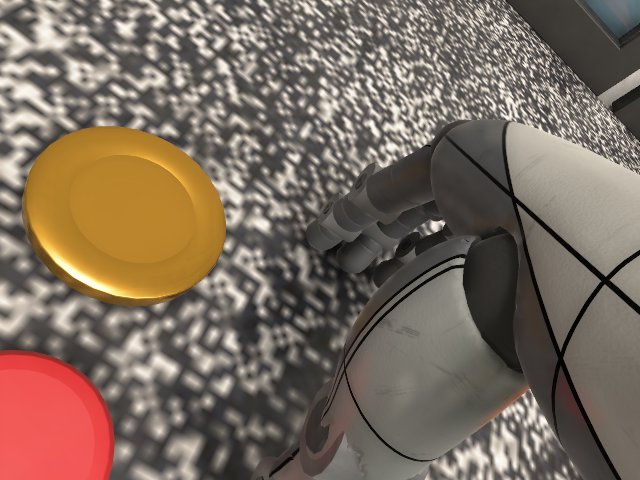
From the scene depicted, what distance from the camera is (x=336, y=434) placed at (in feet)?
0.341

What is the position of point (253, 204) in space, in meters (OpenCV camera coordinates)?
(-0.029, -0.016, 0.220)

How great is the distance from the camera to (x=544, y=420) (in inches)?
10.69

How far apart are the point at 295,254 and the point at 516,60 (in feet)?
1.272

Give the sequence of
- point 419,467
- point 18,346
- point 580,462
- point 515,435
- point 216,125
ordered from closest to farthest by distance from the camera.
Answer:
point 580,462 → point 419,467 → point 18,346 → point 216,125 → point 515,435

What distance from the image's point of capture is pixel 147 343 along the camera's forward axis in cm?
16.7

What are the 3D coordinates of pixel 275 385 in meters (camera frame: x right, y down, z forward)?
(-0.017, 0.055, 0.188)

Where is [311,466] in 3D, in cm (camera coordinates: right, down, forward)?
(-0.2, 4.9, 10.8)

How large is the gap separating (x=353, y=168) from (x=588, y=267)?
21.0 cm

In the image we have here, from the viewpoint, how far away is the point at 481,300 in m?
0.082

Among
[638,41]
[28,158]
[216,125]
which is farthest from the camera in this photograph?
[638,41]

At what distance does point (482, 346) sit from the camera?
0.082 meters

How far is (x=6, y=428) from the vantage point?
4.70 inches

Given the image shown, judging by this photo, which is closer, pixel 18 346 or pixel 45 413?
pixel 45 413

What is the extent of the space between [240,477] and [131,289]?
72 millimetres

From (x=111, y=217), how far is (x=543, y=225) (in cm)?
14.2

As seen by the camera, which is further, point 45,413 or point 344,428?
point 45,413

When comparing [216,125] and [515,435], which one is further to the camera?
[515,435]

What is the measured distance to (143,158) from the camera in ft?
0.622

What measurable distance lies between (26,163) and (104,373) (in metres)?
0.077

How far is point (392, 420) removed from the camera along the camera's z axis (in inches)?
3.67

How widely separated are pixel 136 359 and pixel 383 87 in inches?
9.33

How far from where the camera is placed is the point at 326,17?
1.061 feet
